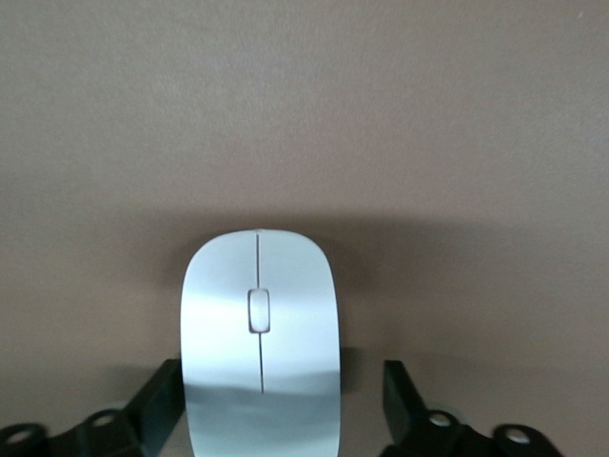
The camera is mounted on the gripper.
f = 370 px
Q1. Where in the image can you see the mouse?
A1. x=260, y=348

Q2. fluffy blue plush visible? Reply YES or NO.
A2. NO

